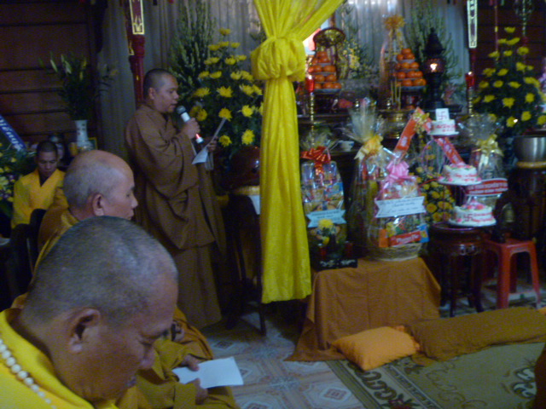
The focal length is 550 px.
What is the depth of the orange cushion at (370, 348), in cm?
309.2
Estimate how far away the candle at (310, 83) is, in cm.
403.0
